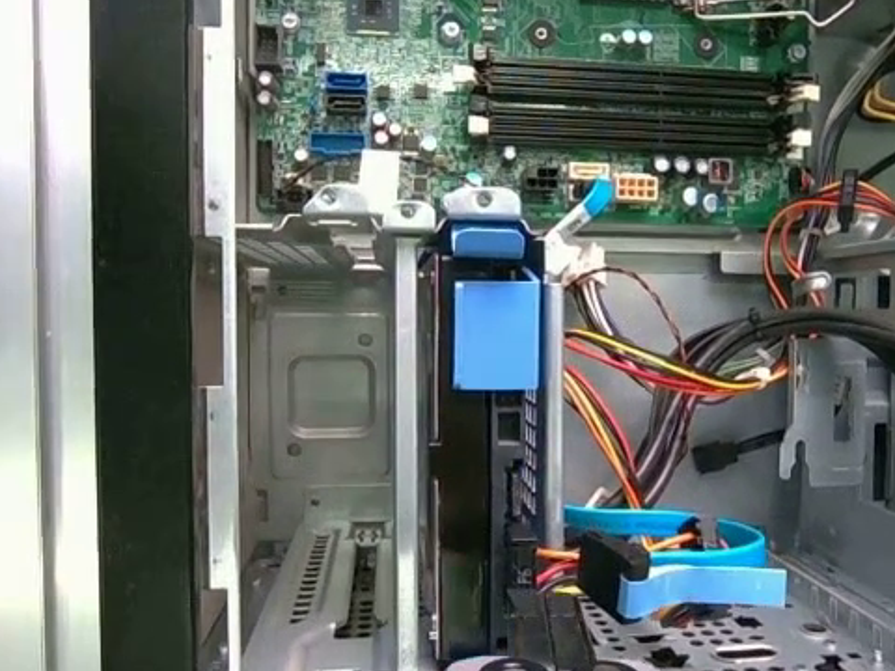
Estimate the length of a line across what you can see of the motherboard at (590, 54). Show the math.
Real size ≈ 24.5 cm
Opposite edges: (254, 54), (808, 54)
Size in pixels = 808 - 254 = 554 px
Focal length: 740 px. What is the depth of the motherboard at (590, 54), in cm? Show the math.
Distance from the camera = focal length · real size / size in pixels = 740 · 24.5 / 554 = 32.7 cm
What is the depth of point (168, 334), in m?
0.15
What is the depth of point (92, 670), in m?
0.32
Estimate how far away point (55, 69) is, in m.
0.31
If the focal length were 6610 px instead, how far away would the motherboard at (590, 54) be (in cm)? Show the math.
Distance from the camera = focal length · real size / size in pixels = 6610 · 24.5 / 554 = 292.3 cm
